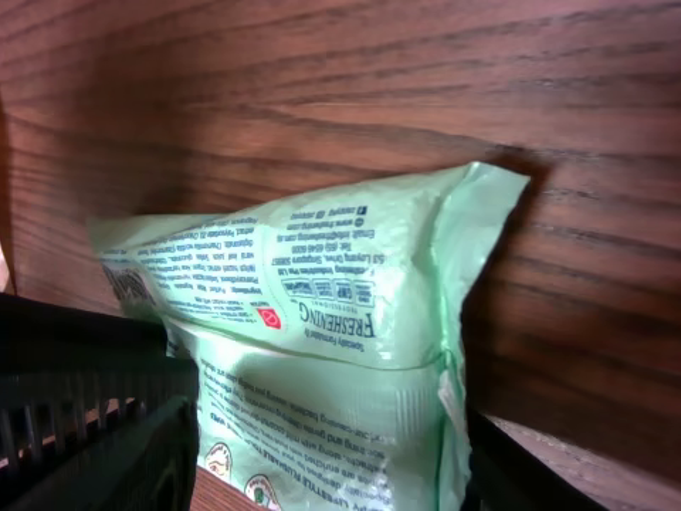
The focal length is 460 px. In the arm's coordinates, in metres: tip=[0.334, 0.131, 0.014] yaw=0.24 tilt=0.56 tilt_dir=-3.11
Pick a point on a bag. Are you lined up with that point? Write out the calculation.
Bag: at (305, 288)
Spot straight below the gripper: (323, 420)
Error right in the picture: about -0.005 m
Error up in the picture: about 0.028 m
Picture right, in the arm's axes = (cos(yaw), sin(yaw)) = (cos(0.24), sin(0.24)) = (0.971, 0.238)
Picture up, in the arm's axes = (-sin(yaw), cos(yaw)) = (-0.238, 0.971)
Move = error right * picture right + error up * picture up = -0.005 * (0.971, 0.238) + 0.028 * (-0.238, 0.971) = (-0.012, 0.026) m
Target = tip + move = (0.334, 0.131) + (-0.012, 0.026) = (0.322, 0.157) m
Length of the move = sqrt((-0.012)^2 + 0.026^2) = 0.029 m
Lined up (within 0.02 m)? 0.029 >= 0.02, so no
